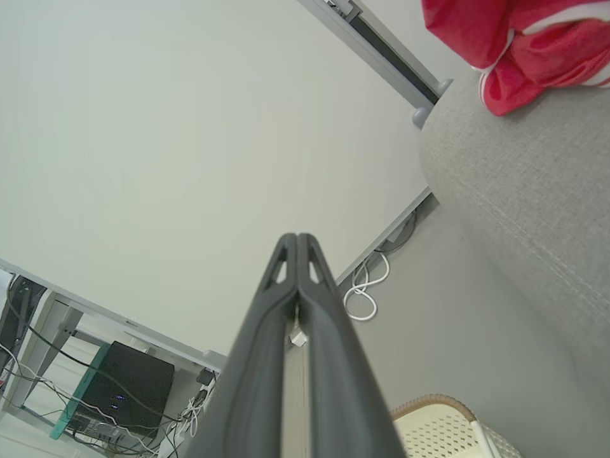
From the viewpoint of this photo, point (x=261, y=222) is 82.1 cm away.
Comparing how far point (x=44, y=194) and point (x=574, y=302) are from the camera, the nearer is point (x=574, y=302).
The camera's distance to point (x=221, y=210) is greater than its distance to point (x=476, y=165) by 49.3 cm.
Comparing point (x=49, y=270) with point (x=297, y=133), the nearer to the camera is point (x=297, y=133).
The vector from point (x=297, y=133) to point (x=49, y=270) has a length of 79.5 cm.
